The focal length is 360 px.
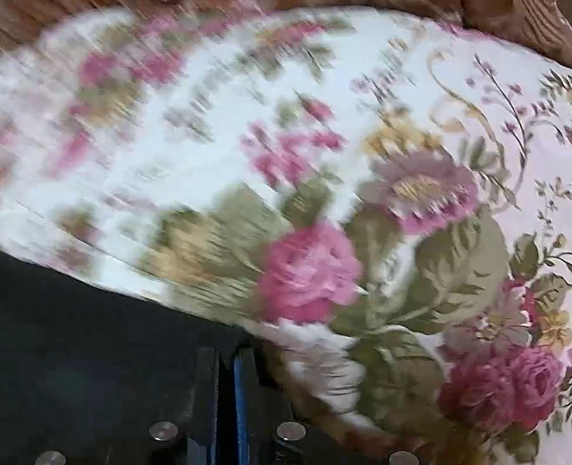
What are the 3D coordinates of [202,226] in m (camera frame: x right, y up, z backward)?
(-0.044, 0.003, -0.190)

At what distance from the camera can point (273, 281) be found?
16.5 centimetres

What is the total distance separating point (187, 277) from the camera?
17.6 centimetres

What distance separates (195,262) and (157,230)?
0.118 feet

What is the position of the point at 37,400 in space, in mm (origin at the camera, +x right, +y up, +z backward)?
(-115, -79, -128)

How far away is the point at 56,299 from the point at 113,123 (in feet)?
0.583

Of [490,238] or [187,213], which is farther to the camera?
[187,213]

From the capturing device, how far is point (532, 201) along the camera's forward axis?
0.154 metres

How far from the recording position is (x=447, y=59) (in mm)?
216

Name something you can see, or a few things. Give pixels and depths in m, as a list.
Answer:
- floral bedspread (167, 135): 0.242 m

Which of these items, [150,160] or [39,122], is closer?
[150,160]

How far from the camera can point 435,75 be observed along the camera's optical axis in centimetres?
21.2

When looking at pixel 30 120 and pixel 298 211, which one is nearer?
pixel 298 211

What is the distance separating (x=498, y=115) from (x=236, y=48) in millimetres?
213

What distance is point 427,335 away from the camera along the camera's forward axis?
0.136 metres

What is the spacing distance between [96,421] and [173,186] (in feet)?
0.464

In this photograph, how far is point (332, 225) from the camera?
17.4 centimetres

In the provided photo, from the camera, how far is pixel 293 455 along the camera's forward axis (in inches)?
2.49
